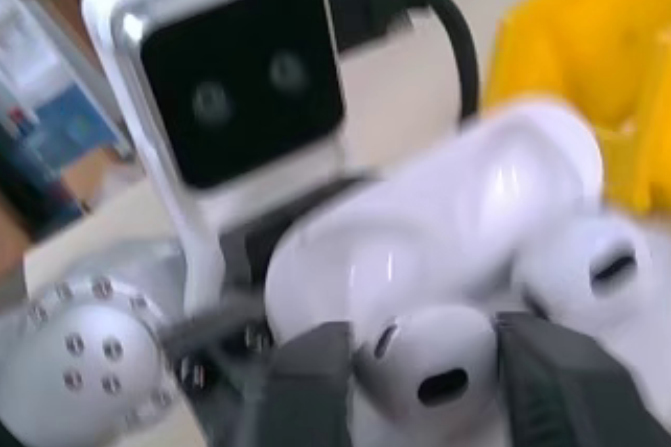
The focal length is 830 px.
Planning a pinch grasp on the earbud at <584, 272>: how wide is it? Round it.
0.02 meters

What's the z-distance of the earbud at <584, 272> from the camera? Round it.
0.11 meters

